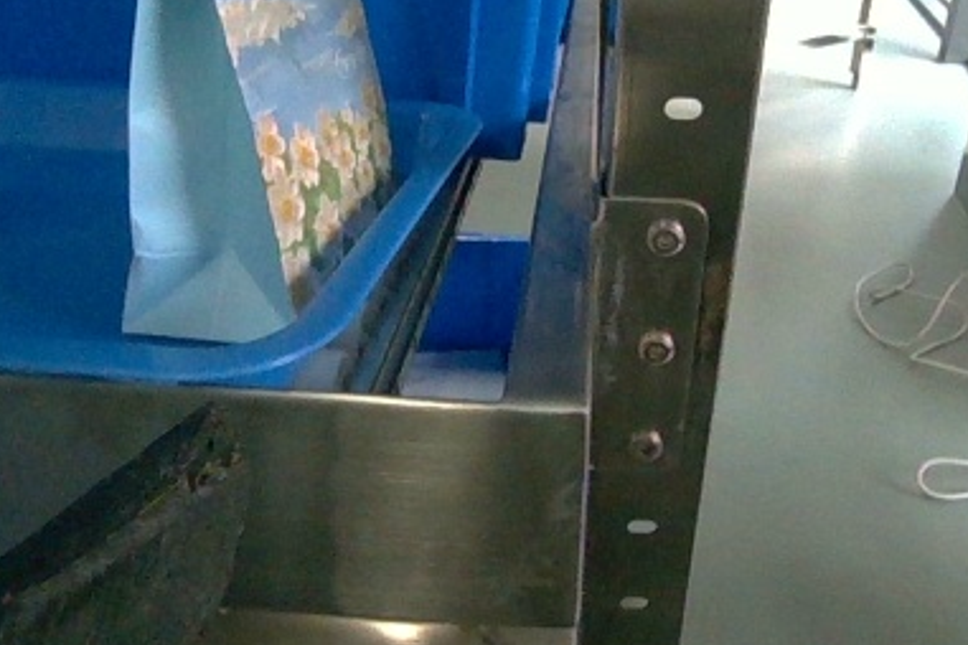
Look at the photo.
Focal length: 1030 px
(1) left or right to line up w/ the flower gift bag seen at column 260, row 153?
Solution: For the flower gift bag seen at column 260, row 153, it's left.
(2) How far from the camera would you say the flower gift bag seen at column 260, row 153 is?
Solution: Maybe 28.5 cm.
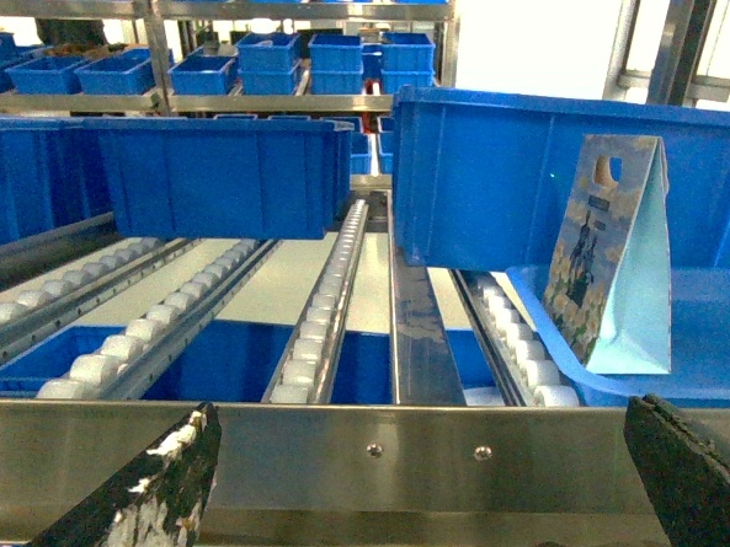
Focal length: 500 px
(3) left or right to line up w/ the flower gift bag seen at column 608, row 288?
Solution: For the flower gift bag seen at column 608, row 288, it's right.
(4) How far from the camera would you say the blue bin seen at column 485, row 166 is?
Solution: Maybe 46.7 cm.
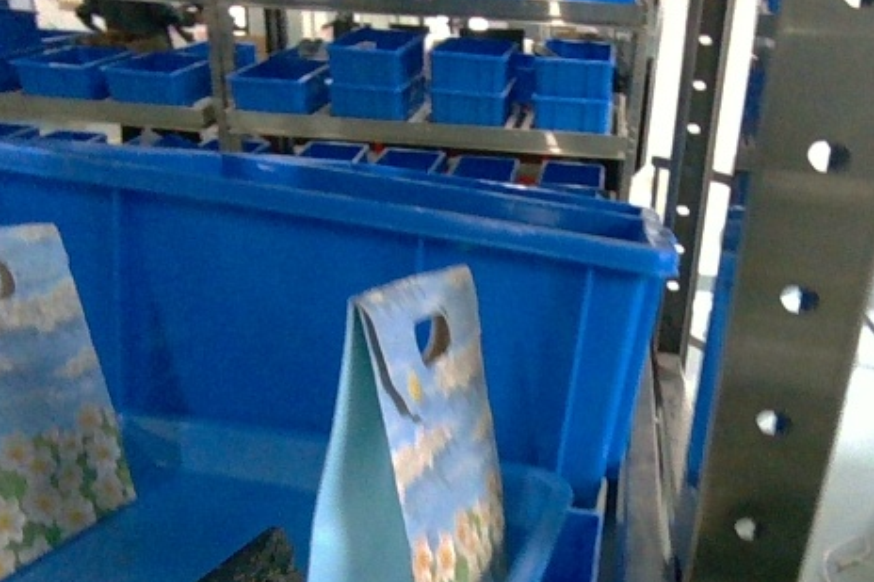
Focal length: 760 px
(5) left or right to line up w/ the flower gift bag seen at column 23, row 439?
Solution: For the flower gift bag seen at column 23, row 439, it's left.
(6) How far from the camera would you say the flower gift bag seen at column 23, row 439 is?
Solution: Maybe 35.2 cm.
